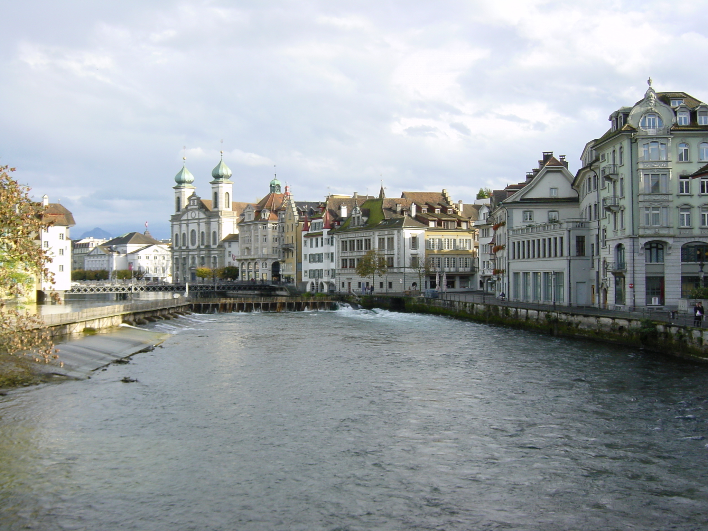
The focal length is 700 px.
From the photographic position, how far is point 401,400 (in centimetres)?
2614

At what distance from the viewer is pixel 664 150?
46.1 meters

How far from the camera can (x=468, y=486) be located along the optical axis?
55.0 ft

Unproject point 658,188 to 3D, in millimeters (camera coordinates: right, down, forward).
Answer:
(20158, -5065, 46094)

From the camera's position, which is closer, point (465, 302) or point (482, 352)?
point (482, 352)

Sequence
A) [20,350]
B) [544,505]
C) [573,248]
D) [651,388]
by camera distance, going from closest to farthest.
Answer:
[544,505] → [651,388] → [20,350] → [573,248]

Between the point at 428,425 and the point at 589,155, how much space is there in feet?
138

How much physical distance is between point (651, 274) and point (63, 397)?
120 feet

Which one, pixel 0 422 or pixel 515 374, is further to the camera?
pixel 515 374

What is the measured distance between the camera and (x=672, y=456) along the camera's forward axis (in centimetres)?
1855

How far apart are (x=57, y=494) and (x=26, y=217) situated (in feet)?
29.2

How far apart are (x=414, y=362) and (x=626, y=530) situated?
22.0m

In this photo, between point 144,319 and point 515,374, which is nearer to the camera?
point 515,374

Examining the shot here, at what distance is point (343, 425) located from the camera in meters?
22.3

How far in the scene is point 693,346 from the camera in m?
33.1

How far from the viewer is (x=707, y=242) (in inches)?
1794

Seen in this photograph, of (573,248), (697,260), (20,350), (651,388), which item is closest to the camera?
(651,388)

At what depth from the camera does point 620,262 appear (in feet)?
156

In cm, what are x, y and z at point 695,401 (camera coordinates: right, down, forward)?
(1200, 478, 2447)

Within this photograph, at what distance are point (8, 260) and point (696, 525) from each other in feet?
69.0

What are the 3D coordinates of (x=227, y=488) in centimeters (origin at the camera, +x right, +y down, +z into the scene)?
(-301, 535, 1667)

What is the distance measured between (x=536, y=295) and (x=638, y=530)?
4986cm

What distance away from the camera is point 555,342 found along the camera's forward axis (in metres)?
43.1
